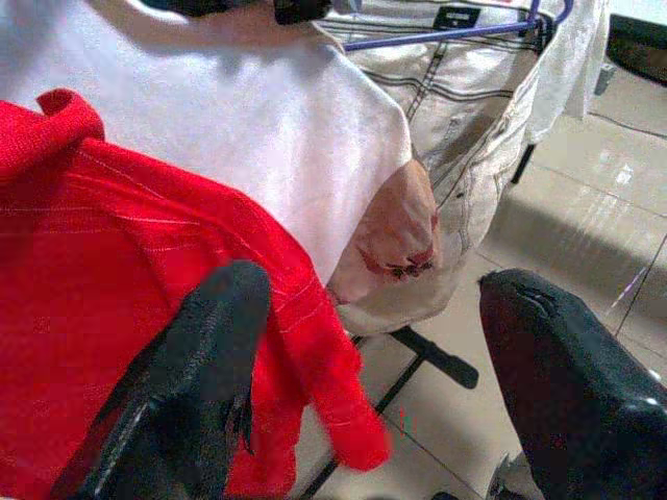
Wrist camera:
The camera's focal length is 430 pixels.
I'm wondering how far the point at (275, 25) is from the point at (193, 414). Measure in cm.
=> about 27.7 centimeters
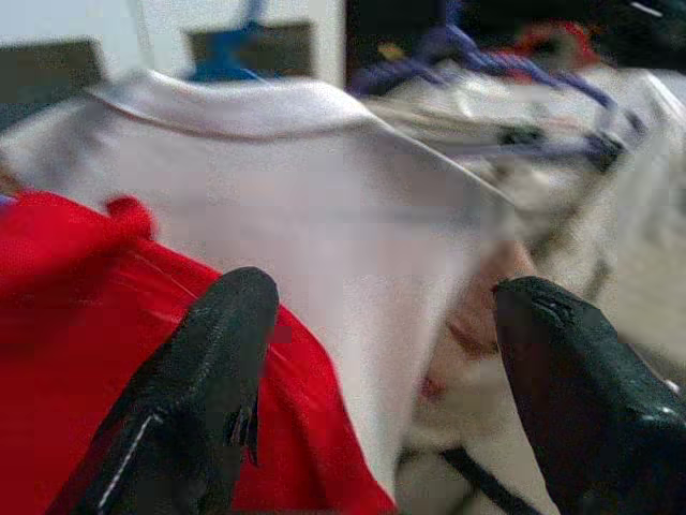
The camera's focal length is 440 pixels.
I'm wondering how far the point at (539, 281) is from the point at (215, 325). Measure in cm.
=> about 6.3 centimeters
